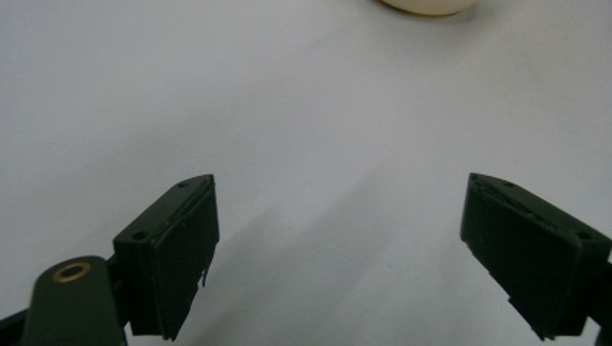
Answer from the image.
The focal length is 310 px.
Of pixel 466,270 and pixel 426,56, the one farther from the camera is pixel 426,56.
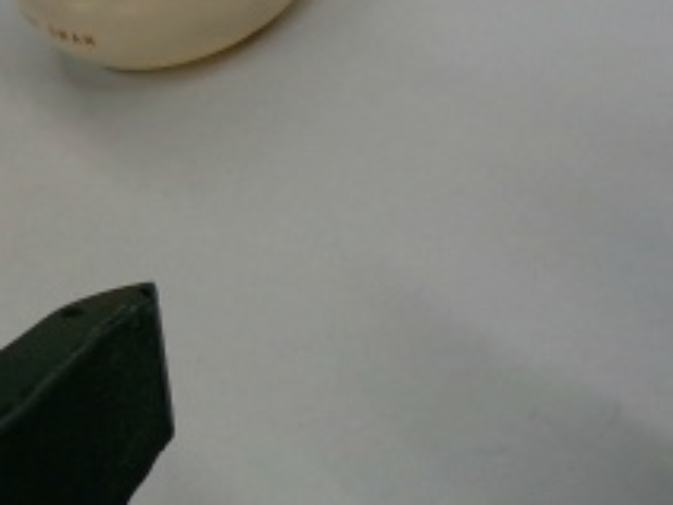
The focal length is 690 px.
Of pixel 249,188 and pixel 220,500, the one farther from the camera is pixel 249,188.
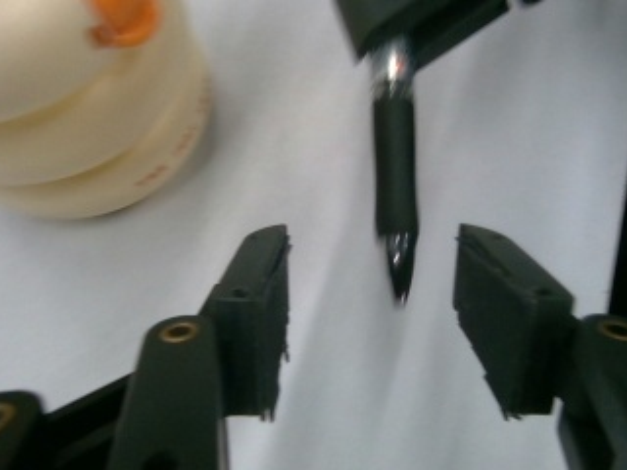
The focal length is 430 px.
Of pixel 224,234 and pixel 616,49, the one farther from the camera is pixel 616,49.
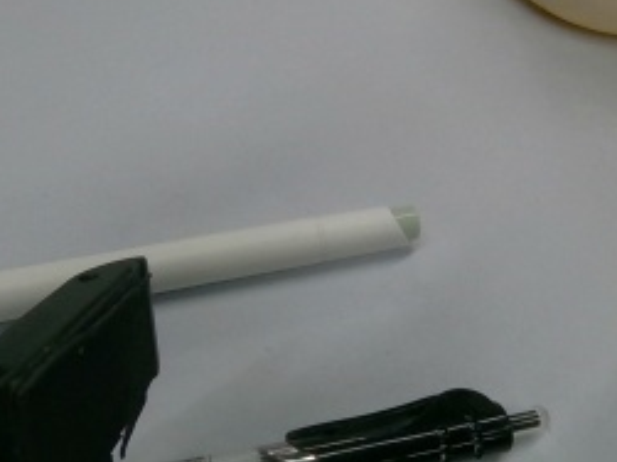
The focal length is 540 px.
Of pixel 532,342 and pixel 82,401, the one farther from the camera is pixel 532,342.
